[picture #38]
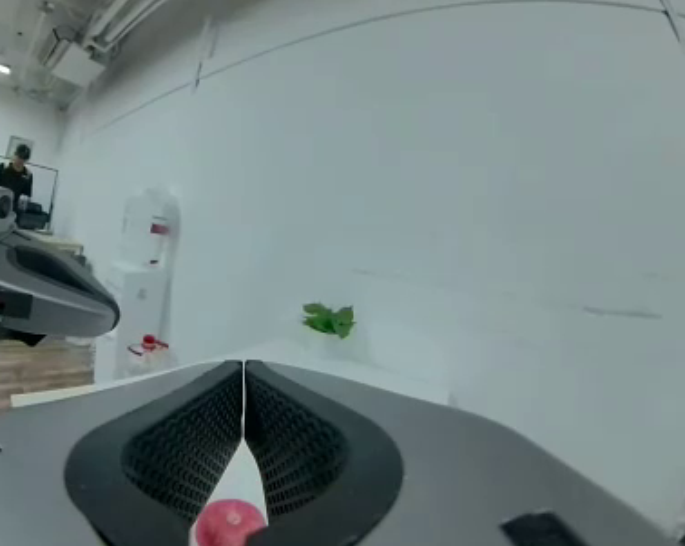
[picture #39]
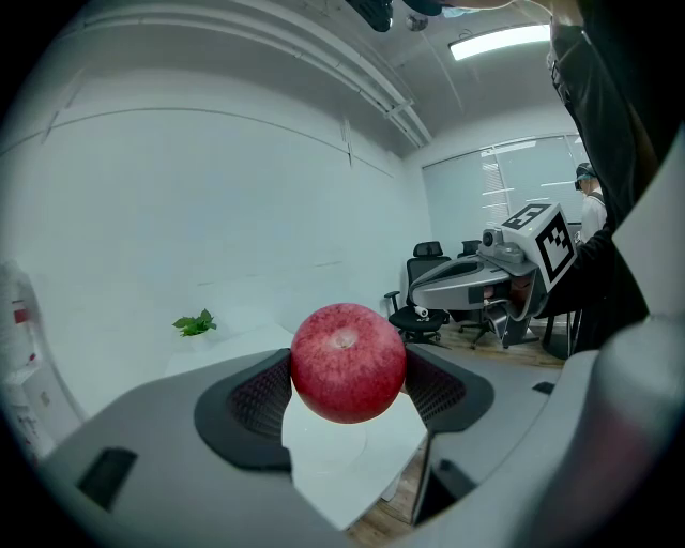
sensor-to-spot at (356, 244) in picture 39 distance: 1483 mm
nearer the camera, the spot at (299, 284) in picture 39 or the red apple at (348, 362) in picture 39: The red apple at (348, 362) in picture 39
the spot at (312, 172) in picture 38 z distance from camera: 1081 mm
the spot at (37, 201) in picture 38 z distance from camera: 2454 mm
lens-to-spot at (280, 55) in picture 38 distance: 1135 mm
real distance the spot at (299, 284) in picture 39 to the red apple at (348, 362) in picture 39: 1050 mm
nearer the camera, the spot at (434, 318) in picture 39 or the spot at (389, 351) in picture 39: The spot at (389, 351) in picture 39
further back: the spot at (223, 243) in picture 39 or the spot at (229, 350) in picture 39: The spot at (223, 243) in picture 39
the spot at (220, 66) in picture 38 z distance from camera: 1297 mm
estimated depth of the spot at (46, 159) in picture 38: 2702 mm
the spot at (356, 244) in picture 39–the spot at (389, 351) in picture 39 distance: 1443 mm
